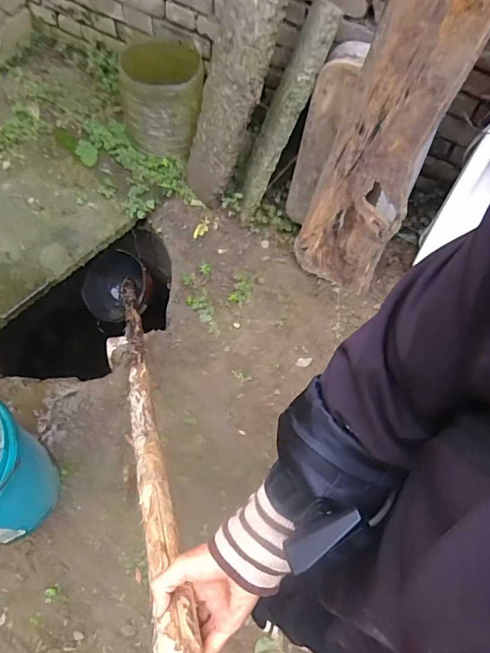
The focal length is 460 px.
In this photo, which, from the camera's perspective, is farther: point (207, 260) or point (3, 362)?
point (3, 362)

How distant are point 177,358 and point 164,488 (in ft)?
2.50

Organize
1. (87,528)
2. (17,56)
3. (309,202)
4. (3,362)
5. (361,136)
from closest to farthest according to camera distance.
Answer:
(87,528)
(361,136)
(309,202)
(17,56)
(3,362)

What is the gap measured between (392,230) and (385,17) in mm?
448

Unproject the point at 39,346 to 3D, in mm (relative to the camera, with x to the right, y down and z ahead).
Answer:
(-892, 98, 1958)

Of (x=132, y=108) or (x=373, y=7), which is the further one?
(x=132, y=108)

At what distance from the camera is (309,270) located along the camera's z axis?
140.2 centimetres

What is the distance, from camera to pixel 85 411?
119.9cm

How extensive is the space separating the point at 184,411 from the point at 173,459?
0.13 meters

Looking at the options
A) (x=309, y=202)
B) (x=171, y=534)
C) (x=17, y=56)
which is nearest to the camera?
(x=171, y=534)

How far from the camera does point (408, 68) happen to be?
1025 mm

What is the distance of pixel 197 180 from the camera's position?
1530 mm

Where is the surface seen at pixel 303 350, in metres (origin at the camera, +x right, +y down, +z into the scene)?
(0.161, 0.074, 1.272)

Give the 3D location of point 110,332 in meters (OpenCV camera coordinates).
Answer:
(-0.407, 0.025, 1.377)

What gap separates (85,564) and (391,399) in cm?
99.7

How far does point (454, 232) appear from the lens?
127.8cm

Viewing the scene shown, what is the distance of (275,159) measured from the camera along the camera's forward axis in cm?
135.9

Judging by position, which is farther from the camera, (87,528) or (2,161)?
(2,161)

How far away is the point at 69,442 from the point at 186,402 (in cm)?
31.7

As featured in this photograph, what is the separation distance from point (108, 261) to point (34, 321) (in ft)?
2.33

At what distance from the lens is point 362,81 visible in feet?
3.56

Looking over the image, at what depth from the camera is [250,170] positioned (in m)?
1.42

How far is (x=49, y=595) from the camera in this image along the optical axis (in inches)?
38.22
